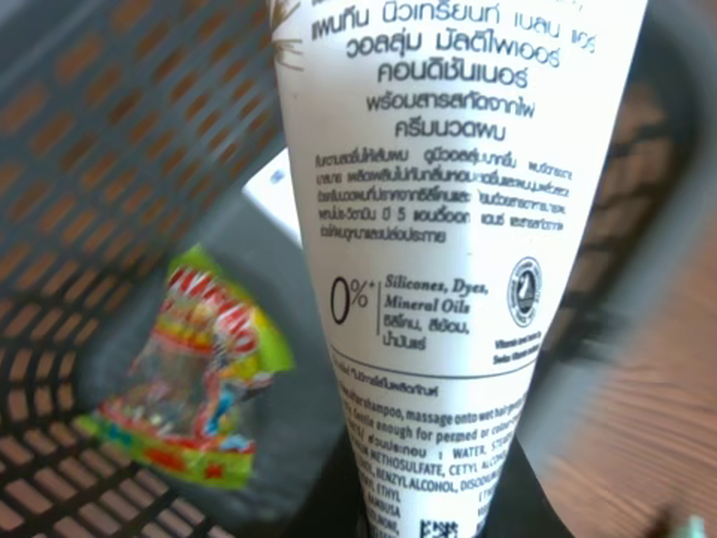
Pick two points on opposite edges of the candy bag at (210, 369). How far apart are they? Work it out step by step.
Actual size ≈ 14.9 cm
Endpoints: (154, 465), (252, 299)
Size in the image = √((252 − 154)² + (465 − 299)²) = 193 px
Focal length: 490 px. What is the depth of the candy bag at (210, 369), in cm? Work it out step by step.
Distance from the camera = focal length × actual size / size in the image = 490 × 14.9 / 193 = 37.8 cm
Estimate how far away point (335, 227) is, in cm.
6.3
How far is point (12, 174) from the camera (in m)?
0.246
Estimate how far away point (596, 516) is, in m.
0.454
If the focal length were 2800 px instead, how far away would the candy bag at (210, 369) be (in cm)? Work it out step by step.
Distance from the camera = focal length × actual size / size in the image = 2800 × 14.9 / 193 = 216.2 cm
